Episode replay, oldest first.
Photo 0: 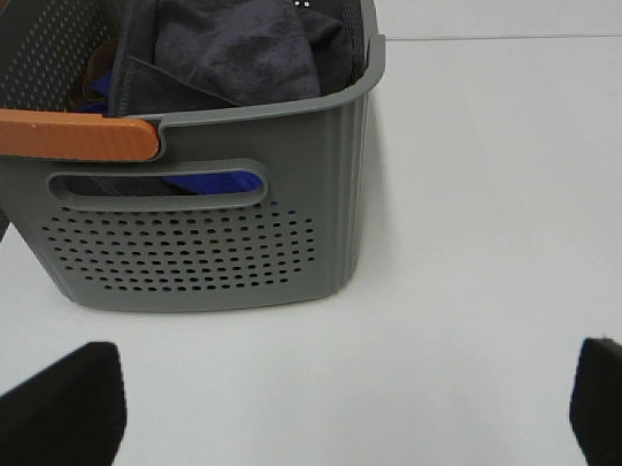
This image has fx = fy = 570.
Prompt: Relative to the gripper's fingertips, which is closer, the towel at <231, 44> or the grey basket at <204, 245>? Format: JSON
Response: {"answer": "grey basket"}

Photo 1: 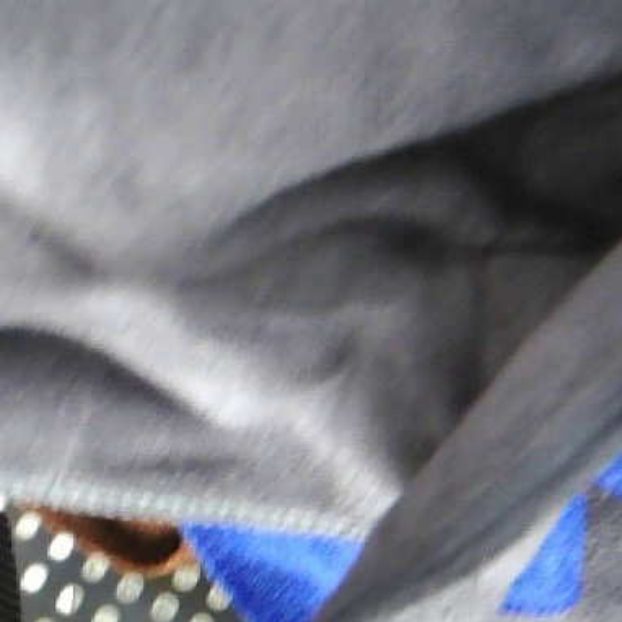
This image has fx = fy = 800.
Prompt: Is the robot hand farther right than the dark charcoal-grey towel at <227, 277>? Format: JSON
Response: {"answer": true}

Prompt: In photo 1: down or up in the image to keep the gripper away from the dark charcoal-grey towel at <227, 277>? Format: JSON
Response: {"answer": "down"}

